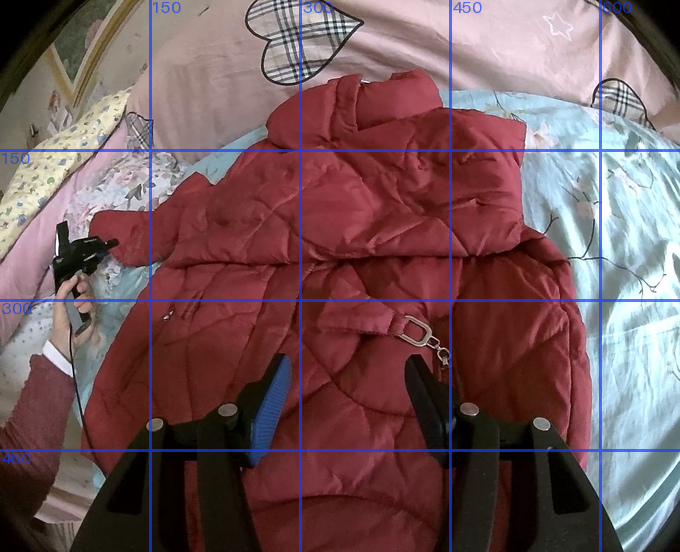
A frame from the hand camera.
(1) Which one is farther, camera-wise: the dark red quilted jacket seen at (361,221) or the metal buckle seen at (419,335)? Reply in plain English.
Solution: The more distant is the dark red quilted jacket.
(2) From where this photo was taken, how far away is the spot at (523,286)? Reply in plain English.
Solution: Estimated at 13.7 centimeters.
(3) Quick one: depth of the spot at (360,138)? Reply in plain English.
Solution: The camera is 24.9 centimeters from the spot at (360,138).
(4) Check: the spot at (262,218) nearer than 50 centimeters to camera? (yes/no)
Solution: Yes
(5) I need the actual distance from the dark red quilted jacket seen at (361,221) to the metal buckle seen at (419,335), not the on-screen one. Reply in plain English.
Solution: Roughly 10.4 centimeters.
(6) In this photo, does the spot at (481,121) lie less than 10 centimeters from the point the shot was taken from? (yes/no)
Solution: No
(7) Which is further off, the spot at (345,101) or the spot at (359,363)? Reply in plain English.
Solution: Probably the spot at (345,101).
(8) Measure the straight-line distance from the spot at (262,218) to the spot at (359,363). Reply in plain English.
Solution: 17.0 centimeters or so.
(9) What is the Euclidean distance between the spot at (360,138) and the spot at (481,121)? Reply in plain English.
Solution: roughly 13.0 centimeters
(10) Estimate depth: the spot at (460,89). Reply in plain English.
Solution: Around 29.9 centimeters.
